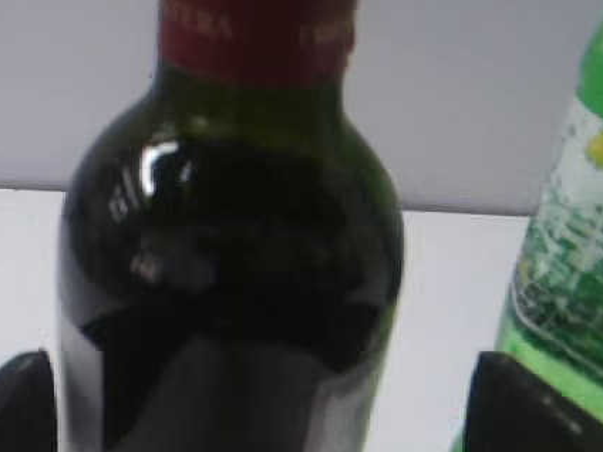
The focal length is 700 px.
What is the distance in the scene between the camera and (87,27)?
1.166 feet

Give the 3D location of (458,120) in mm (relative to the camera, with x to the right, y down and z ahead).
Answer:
(91, -61, 413)

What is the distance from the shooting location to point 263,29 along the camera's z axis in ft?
0.280

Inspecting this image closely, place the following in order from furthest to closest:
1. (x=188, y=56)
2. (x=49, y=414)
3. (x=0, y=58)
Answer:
(x=0, y=58) > (x=49, y=414) > (x=188, y=56)

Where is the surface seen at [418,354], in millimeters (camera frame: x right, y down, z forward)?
(47, 52, 287)

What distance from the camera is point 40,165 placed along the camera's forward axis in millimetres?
380

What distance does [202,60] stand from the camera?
88 millimetres

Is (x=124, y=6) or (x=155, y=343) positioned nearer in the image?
(x=155, y=343)

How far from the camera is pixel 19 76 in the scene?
356mm

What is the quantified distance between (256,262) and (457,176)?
1.171 feet

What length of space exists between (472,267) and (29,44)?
254 mm

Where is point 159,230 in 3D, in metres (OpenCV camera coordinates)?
(-0.018, 0.001, 0.089)

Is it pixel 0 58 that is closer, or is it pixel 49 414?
pixel 49 414

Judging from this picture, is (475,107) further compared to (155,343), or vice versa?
(475,107)

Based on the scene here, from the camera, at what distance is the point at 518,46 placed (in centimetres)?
39.6

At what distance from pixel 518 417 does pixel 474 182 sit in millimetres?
344

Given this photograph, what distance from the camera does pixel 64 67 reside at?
359 mm

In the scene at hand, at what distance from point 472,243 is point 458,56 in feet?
0.343

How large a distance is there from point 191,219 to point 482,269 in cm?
29.1

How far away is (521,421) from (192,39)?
0.225 feet

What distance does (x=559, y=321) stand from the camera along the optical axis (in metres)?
0.185

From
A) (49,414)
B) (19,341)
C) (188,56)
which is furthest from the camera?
(19,341)

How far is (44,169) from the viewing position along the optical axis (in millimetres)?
381
